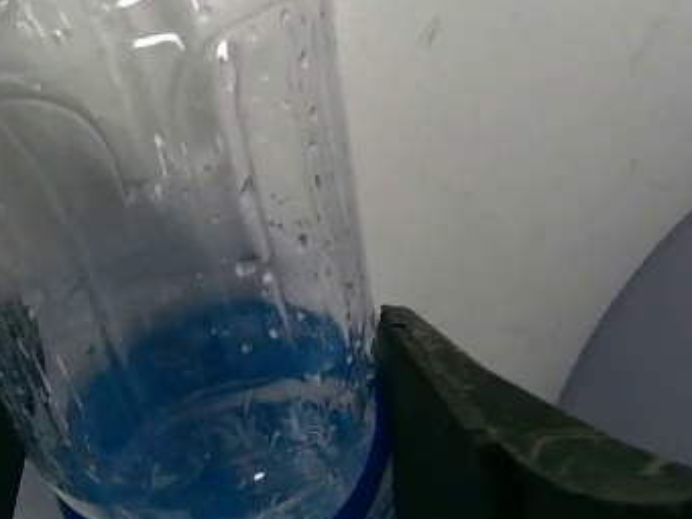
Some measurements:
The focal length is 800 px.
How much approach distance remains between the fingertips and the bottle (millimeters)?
24
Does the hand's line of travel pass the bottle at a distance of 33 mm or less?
no
